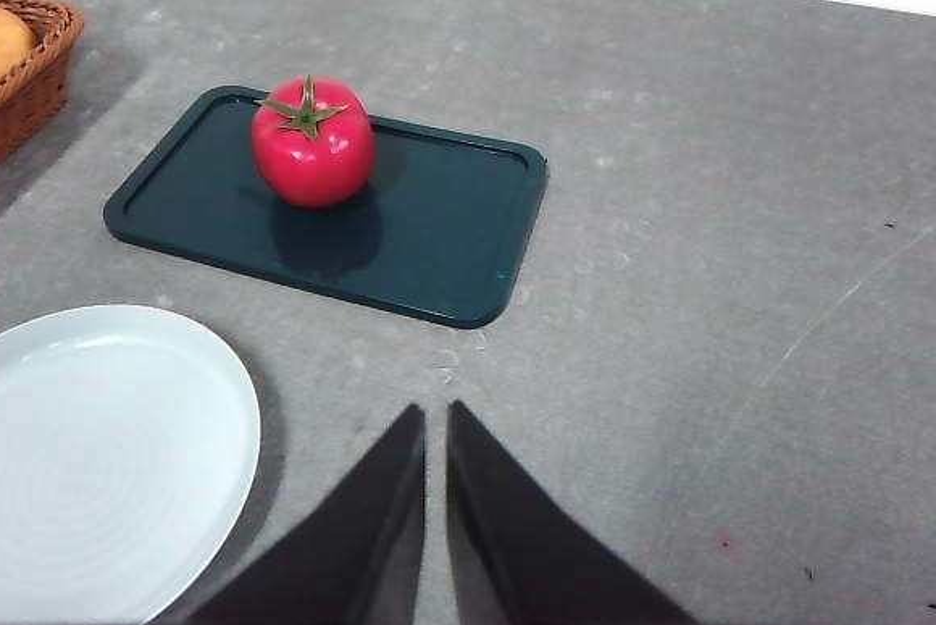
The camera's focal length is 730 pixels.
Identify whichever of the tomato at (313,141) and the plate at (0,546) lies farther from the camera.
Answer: the tomato
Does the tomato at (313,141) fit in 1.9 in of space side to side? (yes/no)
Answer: no
